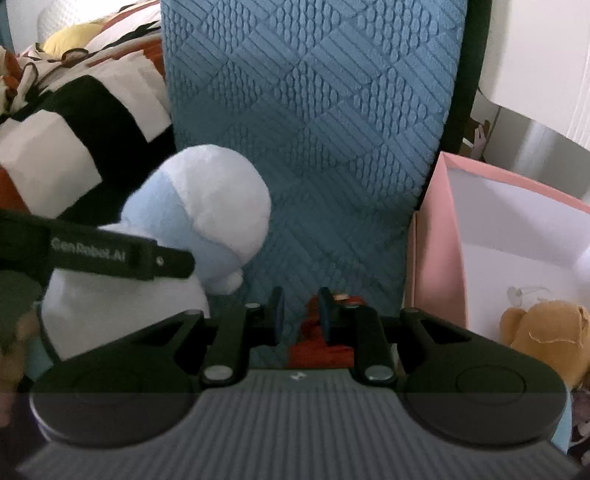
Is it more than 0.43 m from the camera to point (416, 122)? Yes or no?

no

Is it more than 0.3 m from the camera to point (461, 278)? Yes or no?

no

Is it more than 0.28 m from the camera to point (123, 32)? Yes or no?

yes

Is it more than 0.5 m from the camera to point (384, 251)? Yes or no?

no

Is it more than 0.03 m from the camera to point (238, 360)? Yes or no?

yes

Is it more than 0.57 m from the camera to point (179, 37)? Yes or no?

no

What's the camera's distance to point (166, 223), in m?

0.166 m

